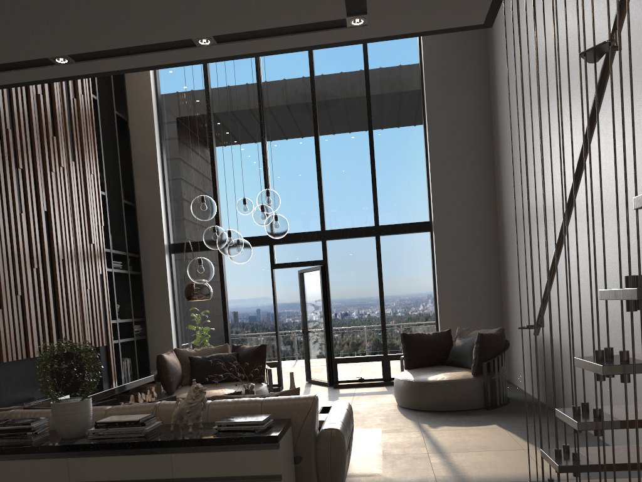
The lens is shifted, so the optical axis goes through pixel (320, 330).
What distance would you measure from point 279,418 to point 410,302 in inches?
232

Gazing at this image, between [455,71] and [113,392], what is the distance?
265 inches

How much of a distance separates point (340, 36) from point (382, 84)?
21.2ft

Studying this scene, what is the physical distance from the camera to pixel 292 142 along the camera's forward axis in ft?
29.0

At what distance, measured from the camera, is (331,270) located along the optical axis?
887 cm

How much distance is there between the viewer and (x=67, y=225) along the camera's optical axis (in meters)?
6.58

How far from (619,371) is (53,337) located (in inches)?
235

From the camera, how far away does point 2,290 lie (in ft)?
17.6

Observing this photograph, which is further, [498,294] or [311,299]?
[311,299]

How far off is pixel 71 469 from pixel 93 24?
7.13 ft

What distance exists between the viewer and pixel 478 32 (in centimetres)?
817

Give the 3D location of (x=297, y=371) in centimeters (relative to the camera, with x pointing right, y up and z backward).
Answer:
(-48, -85, -1130)

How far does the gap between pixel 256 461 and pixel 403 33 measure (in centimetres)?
226

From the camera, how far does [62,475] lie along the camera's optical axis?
9.62 ft

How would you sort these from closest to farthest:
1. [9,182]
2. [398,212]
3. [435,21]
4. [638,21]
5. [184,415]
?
[435,21] → [184,415] → [638,21] → [9,182] → [398,212]

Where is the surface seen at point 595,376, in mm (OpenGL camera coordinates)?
(862, -146, -1722)

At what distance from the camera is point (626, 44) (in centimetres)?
383

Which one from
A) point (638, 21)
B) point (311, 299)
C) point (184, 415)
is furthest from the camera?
point (311, 299)

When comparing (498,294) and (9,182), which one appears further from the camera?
(498,294)

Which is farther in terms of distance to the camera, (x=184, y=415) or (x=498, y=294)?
(x=498, y=294)

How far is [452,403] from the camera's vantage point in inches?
248

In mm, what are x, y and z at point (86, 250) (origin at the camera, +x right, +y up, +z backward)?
(-2982, 1019, -6969)

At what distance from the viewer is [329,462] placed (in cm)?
320
